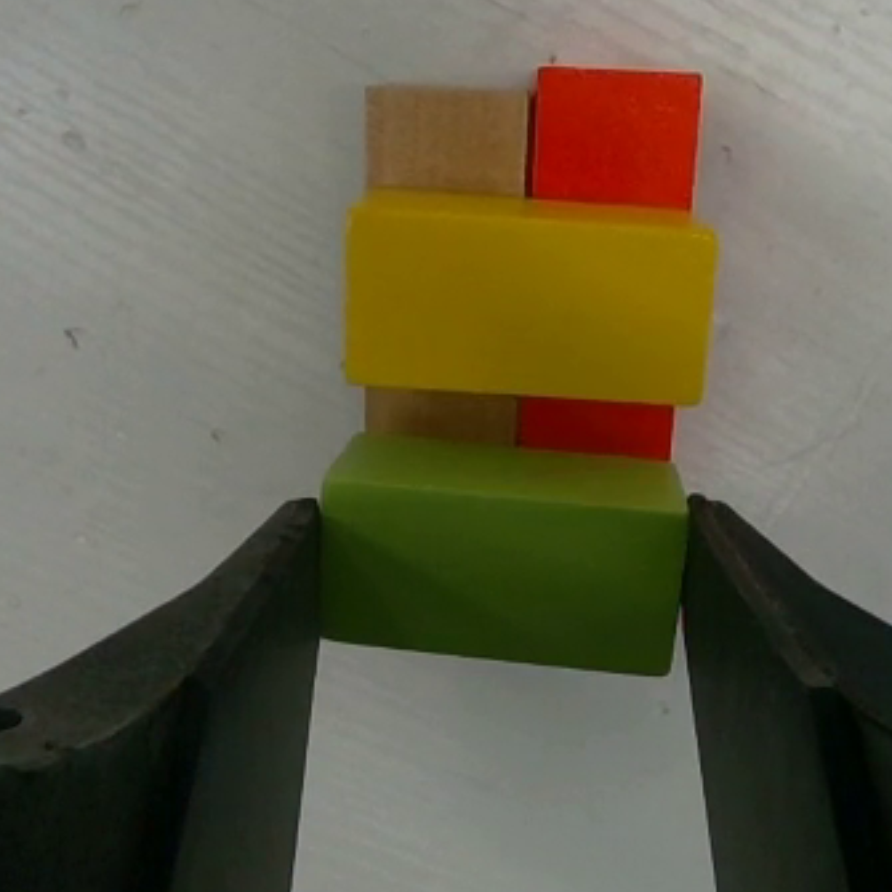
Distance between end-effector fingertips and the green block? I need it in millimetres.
9 millimetres
